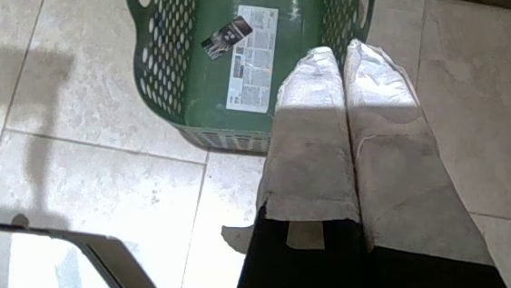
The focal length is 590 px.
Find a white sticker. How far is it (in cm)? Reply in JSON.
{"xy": [251, 60], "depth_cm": 104.4}
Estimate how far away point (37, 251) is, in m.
0.681
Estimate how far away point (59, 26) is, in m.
1.030
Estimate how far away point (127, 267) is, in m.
0.927
